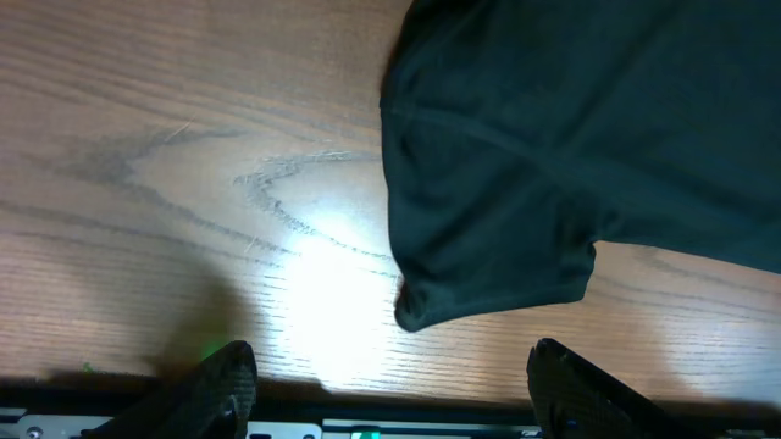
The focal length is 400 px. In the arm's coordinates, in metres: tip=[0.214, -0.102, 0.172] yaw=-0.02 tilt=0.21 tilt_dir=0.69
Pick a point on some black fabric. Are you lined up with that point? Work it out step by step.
Black fabric: at (581, 114)
Where the gripper would land: (347, 185)
Error right in the picture ~ 0.162 m
Error up in the picture ~ 0.048 m
Picture right, in the arm's axes = (cos(yaw), sin(yaw)) = (cos(-0.02), sin(-0.02)) = (1.000, -0.020)
Picture up, in the arm's axes = (-sin(yaw), cos(yaw)) = (0.020, 1.000)
Move = error right * picture right + error up * picture up = 0.162 * (1.000, -0.020) + 0.048 * (0.020, 1.000) = (0.163, 0.045) m
Target = tip + move = (0.214, -0.102) + (0.163, 0.045) = (0.377, -0.057) m
Length of the move = sqrt(0.163**2 + 0.045**2) = 0.169 m
Lined up (within 0.02 m)? 0.169 >= 0.02, so no
